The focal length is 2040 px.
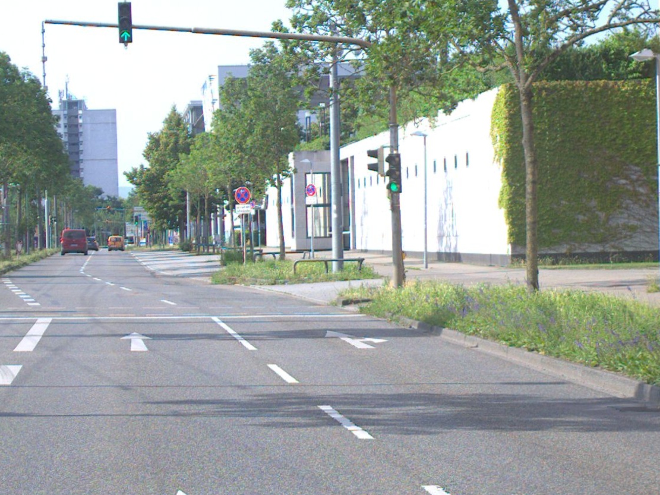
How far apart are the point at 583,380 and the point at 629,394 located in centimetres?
161

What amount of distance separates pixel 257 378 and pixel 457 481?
8418mm

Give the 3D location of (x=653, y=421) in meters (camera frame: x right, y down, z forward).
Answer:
(2.51, 1.35, 15.92)

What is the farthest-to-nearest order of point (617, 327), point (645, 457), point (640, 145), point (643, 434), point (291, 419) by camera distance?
point (640, 145) > point (617, 327) > point (291, 419) > point (643, 434) > point (645, 457)

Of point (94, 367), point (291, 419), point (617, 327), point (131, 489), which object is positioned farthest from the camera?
point (617, 327)

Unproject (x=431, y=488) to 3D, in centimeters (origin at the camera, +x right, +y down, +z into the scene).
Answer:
(58, 138, 1173)

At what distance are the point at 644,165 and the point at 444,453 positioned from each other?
52.7 m

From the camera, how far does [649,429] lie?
49.9 feet

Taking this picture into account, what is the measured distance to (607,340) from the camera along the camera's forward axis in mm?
21993

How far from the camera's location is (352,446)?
46.1 feet

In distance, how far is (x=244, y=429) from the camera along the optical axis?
50.4ft

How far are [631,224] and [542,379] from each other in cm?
4570

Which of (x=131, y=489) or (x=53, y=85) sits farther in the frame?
(x=53, y=85)

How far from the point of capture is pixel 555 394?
61.6 ft

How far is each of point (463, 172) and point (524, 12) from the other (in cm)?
4476

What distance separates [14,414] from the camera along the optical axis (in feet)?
53.6

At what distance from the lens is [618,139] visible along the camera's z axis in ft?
214

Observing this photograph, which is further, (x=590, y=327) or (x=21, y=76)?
(x=21, y=76)

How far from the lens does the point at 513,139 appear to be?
66.9m

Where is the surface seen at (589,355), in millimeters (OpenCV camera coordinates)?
(2811, 1160, 22190)

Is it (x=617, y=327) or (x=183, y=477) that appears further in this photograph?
(x=617, y=327)

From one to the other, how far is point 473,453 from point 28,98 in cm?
6025

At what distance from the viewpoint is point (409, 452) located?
1363 cm
